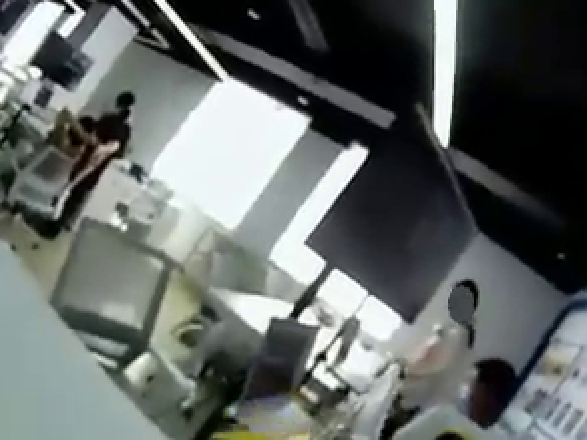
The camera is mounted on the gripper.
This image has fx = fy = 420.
- Can you tell how much farther the camera is from the spot at (219, 223) than from the spot at (104, 188)? Roughly is fine.
- 1.3 m
- Determine the distance from the spot at (88, 335) to the spot at (120, 82). Roughly is fine.
- 6.0 m
- Checking: how far is the spot at (40, 58) from the spot at (287, 220)? Roughly is fine.
- 3.3 m
- I wonder if the spot at (120, 82) is further away from the camera than the spot at (88, 335). Answer yes or no.
- yes
